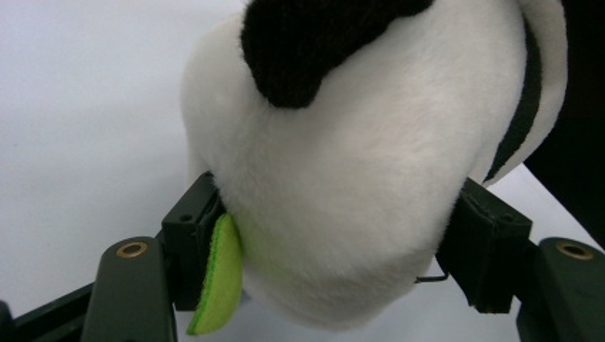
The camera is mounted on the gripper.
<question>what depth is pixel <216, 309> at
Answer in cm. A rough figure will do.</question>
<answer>I'd estimate 7 centimeters.</answer>
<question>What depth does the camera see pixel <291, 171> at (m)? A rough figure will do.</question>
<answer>Roughly 0.07 meters from the viewpoint.</answer>
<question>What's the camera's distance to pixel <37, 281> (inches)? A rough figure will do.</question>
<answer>Roughly 4 inches from the viewpoint.</answer>
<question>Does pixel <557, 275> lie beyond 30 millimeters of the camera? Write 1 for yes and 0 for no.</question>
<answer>1</answer>
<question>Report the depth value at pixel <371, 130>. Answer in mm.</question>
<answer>Close to 63 millimeters.</answer>
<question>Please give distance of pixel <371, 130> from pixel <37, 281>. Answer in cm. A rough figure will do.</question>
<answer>Straight line: 13 centimeters.</answer>
